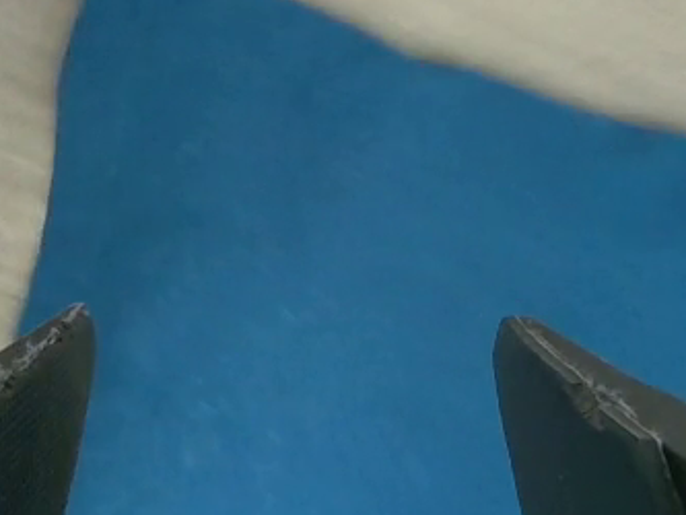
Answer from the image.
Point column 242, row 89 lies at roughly 32.0 cm from the camera.
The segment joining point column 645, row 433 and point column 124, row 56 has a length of 26.8 cm.
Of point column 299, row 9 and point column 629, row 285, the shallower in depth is point column 299, row 9.
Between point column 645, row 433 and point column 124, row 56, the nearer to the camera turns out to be point column 645, row 433.
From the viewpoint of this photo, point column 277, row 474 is 35.6 cm away.
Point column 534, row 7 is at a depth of 33.5 cm.
